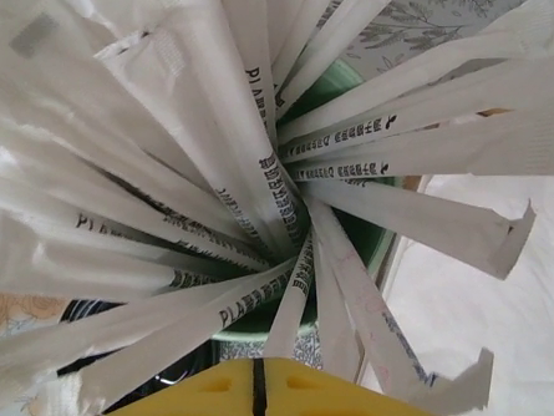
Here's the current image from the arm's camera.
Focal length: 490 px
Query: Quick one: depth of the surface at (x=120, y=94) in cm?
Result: 10.5 centimetres
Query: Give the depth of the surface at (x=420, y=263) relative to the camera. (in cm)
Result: 26.3 centimetres
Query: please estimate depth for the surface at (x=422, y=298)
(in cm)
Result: 26.1 centimetres
